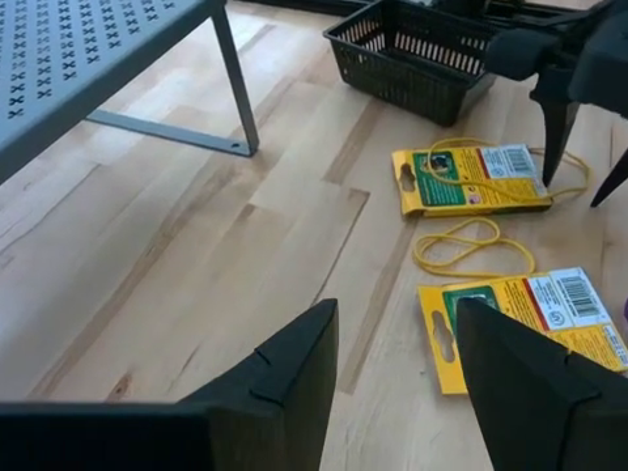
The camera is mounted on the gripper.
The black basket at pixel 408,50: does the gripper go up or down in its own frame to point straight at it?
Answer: To aim directly at the black basket at pixel 408,50, the end effector must shift, in its own frame, up.
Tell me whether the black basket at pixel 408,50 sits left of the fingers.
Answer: No.
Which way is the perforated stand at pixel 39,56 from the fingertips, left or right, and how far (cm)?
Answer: Roughly 17.4 centimetres to the left for the perforated stand at pixel 39,56.
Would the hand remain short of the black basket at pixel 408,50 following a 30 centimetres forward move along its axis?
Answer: Yes.
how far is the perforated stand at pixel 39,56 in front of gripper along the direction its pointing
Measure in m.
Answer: It's 0.134 metres.
